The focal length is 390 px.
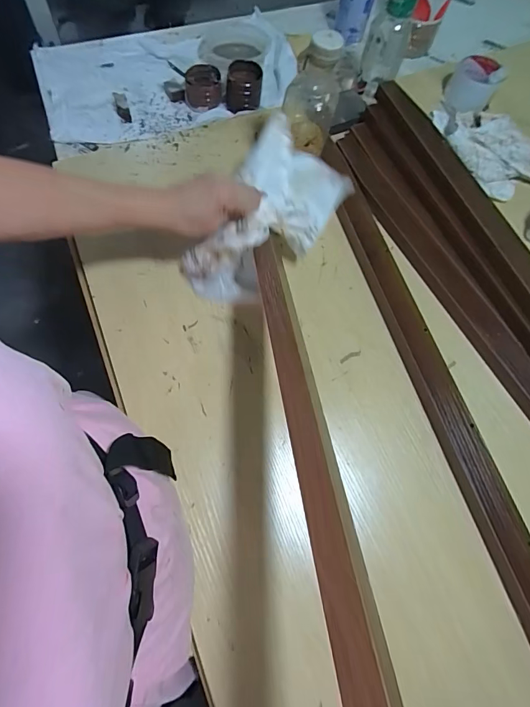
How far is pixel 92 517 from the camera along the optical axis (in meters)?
0.228

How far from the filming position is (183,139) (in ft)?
2.055

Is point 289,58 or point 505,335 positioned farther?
point 289,58

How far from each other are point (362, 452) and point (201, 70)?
2.245ft

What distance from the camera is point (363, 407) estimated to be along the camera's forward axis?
502 mm

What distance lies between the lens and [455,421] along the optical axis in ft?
1.625

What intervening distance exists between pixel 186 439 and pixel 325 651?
0.826ft

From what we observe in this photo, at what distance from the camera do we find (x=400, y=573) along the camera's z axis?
454mm

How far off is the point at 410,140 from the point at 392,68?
178 mm

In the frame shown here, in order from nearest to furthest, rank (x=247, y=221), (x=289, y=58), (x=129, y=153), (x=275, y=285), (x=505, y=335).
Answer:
1. (x=275, y=285)
2. (x=247, y=221)
3. (x=505, y=335)
4. (x=129, y=153)
5. (x=289, y=58)

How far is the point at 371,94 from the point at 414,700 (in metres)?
0.863

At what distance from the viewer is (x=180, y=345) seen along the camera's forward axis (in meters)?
0.502

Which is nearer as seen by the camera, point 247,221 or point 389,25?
point 247,221

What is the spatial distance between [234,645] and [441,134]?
2.353 feet

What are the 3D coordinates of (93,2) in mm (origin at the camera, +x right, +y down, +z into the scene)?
(-496, -1019, 1015)

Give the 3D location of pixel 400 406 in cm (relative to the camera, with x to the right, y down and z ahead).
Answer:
(16.9, 6.3, 50.7)

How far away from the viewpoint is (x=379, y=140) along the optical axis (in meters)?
0.636

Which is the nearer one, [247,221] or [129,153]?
[247,221]

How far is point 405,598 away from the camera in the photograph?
1.470ft

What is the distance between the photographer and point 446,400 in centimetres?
50.3

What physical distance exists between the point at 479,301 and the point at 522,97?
48.1 cm

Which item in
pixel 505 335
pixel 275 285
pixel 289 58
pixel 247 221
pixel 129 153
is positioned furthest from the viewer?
pixel 289 58

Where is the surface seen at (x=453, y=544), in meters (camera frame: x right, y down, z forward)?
(0.205, 0.206, 0.460)
